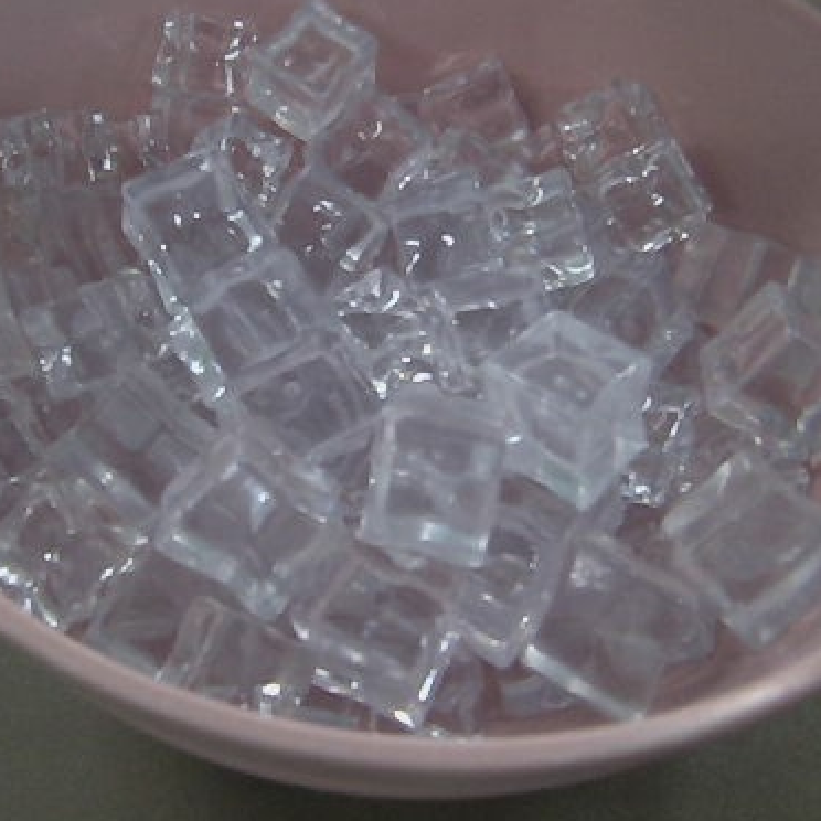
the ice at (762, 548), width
24 millimetres
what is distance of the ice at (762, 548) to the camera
167 millimetres
